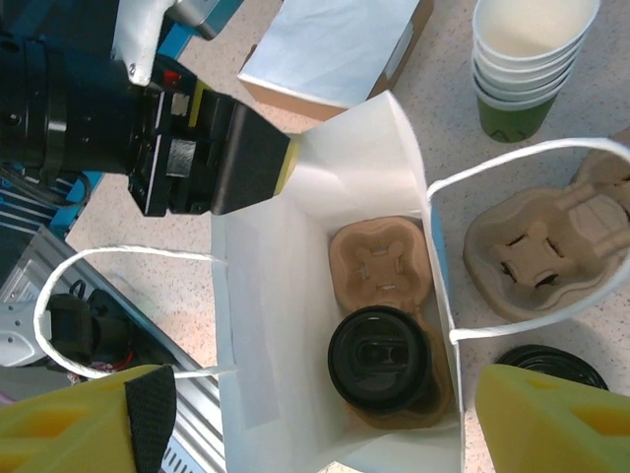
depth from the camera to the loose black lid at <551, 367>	33.5 centimeters
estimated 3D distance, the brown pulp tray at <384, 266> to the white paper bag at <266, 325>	21.8 centimeters
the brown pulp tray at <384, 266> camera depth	45.6 centimeters
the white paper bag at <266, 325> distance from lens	27.4 centimeters
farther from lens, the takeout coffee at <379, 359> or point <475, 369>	Point <475, 369>
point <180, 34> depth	72.4 centimeters
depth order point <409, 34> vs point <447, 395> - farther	Point <409, 34>
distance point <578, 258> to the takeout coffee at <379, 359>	19.7 centimeters
